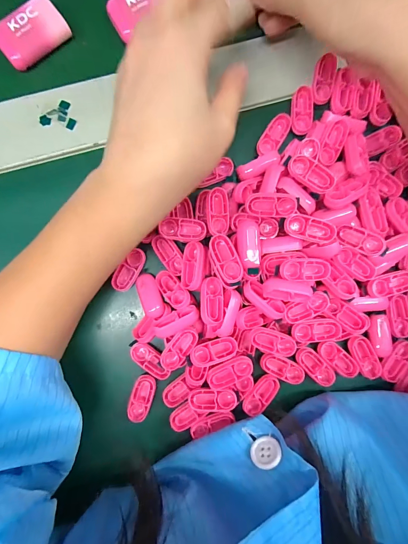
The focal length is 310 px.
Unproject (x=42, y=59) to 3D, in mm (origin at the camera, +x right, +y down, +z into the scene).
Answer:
(-124, -163, 236)

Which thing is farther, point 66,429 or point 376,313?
point 376,313

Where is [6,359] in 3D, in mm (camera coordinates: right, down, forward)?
(-104, 46, 157)

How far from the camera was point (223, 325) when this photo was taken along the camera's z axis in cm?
21.0

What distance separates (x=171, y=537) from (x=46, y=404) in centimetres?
10.2

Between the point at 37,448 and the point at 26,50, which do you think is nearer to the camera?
the point at 37,448

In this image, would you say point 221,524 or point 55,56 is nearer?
point 221,524

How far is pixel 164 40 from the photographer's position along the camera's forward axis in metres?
0.148

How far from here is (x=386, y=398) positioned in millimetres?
222

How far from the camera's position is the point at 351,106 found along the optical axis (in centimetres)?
24.1

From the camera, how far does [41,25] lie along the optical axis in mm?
228

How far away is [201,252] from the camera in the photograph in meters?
0.215

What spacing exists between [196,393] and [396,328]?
0.533ft

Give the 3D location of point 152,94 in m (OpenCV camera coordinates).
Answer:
(-0.026, -0.089, 0.156)

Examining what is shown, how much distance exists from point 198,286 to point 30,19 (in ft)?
0.763

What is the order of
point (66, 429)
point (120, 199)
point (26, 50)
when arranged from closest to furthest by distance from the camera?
point (120, 199), point (66, 429), point (26, 50)

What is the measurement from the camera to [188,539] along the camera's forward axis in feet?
0.547

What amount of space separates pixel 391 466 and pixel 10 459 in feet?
0.707

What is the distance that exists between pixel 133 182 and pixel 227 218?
0.081 metres

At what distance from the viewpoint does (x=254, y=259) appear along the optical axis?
0.208m

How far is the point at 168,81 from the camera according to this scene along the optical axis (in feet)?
0.500

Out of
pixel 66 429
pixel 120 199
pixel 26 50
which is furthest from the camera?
pixel 26 50

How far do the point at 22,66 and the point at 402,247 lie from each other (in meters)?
0.310
